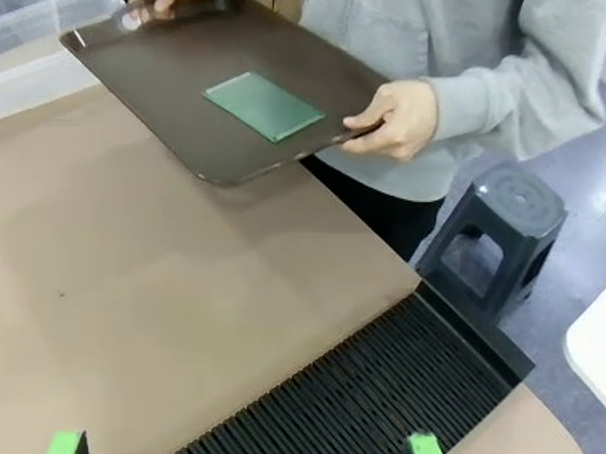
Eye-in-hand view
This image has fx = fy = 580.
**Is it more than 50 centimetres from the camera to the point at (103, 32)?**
yes

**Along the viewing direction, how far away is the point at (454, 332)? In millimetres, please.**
694 millimetres

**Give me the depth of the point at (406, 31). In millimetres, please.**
713 millimetres

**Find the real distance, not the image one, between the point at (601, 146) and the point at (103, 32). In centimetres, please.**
248.5 centimetres

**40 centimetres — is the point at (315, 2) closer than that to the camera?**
no

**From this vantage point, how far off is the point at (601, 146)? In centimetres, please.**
252.2 centimetres

